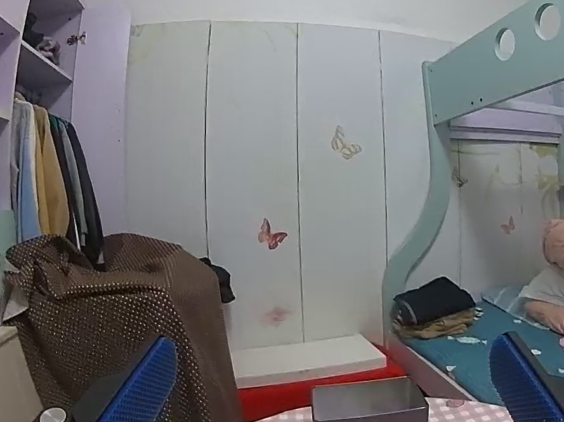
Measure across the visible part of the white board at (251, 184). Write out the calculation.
Actual span ≈ 39.8 cm
Edge pixels: (206, 186), (297, 184)
Apparent span = √((297 − 206)² + (186 − 184)²) = 91 px
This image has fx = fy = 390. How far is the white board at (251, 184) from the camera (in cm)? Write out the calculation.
Distance from the camera = focal length × actual span / apparent span = 390 × 39.8 / 91 = 170.6 cm
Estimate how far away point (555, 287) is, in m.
1.541
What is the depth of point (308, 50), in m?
1.703
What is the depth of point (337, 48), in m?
1.738
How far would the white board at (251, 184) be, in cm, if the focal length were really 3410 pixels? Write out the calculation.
Distance from the camera = focal length × actual span / apparent span = 3410 × 39.8 / 91 = 1491.4 cm
